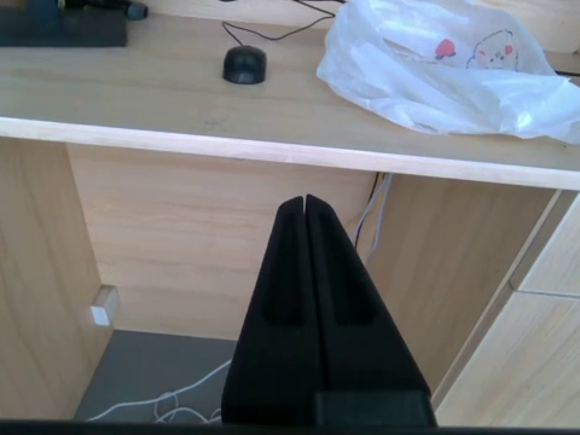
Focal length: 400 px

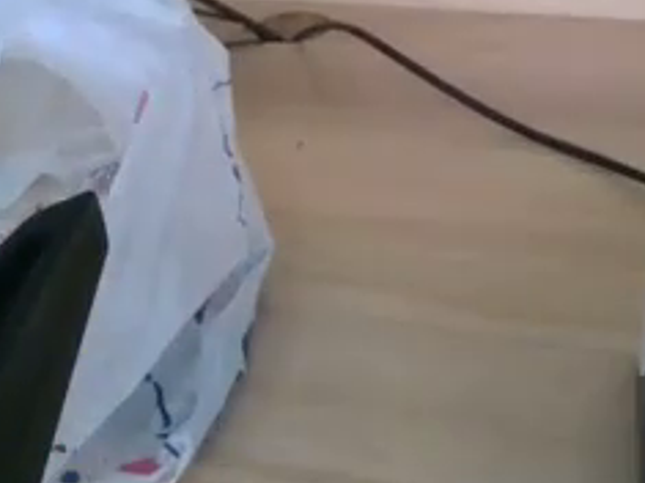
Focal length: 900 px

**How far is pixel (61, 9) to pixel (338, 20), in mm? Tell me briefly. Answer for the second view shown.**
I'd say 215 millimeters.

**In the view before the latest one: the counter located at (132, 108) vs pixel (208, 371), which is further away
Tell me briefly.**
Pixel (208, 371) is farther.

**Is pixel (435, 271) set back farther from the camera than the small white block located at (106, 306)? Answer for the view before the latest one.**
No.

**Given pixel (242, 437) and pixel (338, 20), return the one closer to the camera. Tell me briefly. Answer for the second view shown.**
It looks like pixel (242, 437) is nearer.

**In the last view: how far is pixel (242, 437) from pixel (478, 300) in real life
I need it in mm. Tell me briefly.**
I get 100 millimeters.

